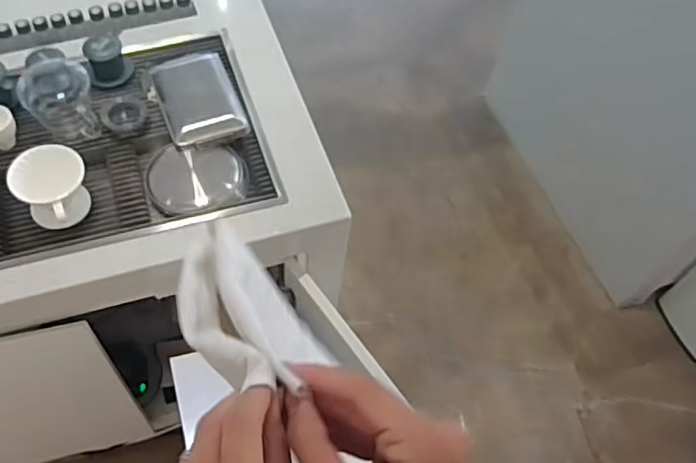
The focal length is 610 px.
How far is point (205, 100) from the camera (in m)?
1.11
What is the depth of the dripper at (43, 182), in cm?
101.3
